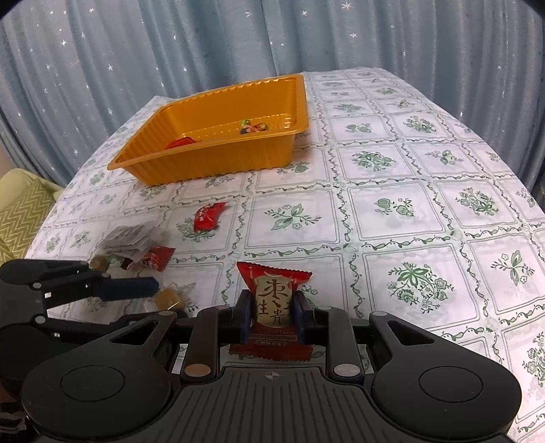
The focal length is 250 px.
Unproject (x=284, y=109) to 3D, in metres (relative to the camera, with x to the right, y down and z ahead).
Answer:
(0.021, -0.216, 0.398)

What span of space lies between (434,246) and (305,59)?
0.750 metres

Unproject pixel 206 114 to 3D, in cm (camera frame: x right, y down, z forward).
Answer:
(-12.0, -22.2, 41.9)

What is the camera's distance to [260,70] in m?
0.665

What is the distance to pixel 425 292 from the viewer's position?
0.162 m

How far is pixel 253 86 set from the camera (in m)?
0.379

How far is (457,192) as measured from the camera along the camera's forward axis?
21.8 centimetres

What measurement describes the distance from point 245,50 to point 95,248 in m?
0.688

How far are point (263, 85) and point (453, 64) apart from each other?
722 mm

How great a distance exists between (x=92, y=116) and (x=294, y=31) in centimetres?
81.7

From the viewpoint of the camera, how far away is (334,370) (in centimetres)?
5.7

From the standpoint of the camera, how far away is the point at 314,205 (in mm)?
249

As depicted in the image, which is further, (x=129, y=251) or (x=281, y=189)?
(x=281, y=189)

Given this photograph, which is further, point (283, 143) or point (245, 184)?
point (245, 184)

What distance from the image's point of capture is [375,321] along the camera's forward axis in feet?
0.266

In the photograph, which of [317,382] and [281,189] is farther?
[281,189]

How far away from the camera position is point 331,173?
27.9cm
